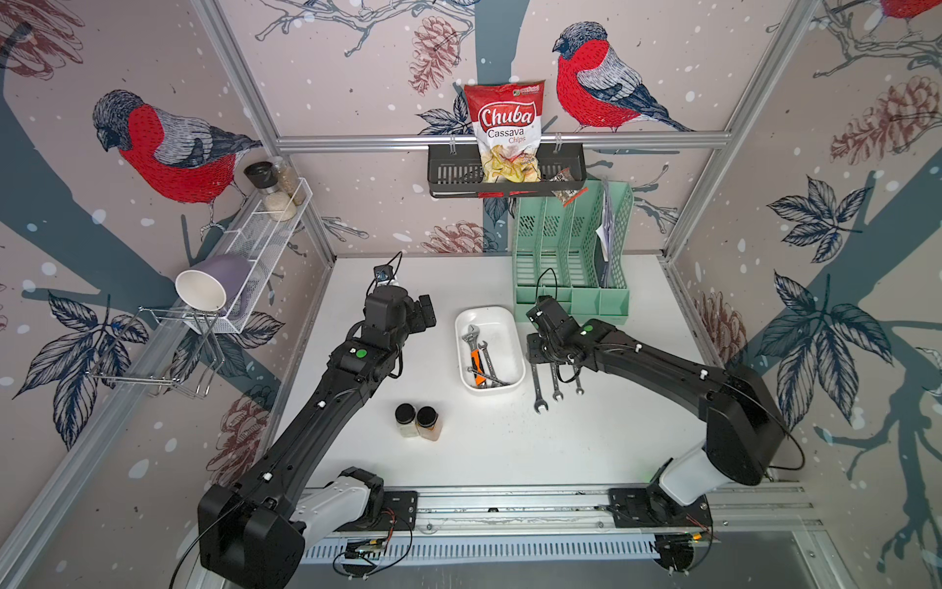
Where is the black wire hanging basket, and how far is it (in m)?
(454, 170), 0.965 m
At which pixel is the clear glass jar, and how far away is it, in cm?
(287, 178), 86.4 cm
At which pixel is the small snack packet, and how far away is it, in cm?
(565, 196), 91.5 cm
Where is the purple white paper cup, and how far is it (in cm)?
(207, 286), 62.0 cm
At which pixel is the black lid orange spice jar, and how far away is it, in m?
(429, 425), 0.774 m
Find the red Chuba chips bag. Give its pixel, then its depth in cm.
(506, 118), 81.9 cm
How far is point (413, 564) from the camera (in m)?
0.700
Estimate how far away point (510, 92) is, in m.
0.805
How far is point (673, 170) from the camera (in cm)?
107.2
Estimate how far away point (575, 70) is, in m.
0.856
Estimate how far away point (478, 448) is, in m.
0.834
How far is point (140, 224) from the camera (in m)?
0.614
